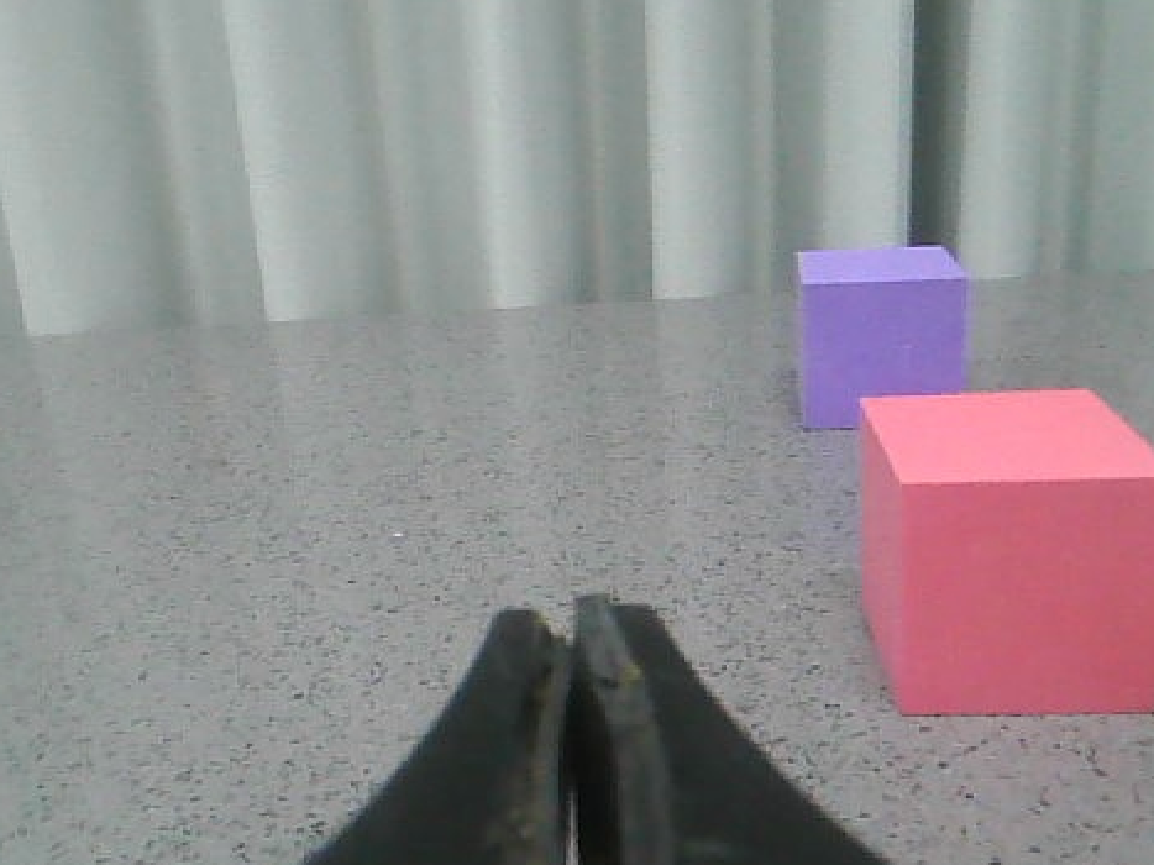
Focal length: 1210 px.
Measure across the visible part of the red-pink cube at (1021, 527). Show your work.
True span: about 8.2 cm
Edge pixels: (1021, 391), (1021, 713)
Apparent span = 713 - 391 = 322 px
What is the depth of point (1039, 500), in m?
0.271
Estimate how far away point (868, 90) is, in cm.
67.2
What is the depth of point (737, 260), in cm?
71.2
